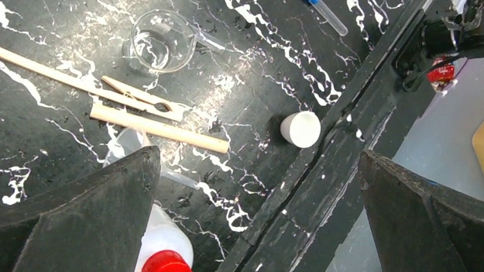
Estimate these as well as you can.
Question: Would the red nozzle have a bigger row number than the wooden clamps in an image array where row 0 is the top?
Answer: yes

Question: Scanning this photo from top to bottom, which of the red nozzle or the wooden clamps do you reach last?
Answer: the red nozzle

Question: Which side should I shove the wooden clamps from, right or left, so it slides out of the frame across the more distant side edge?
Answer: left

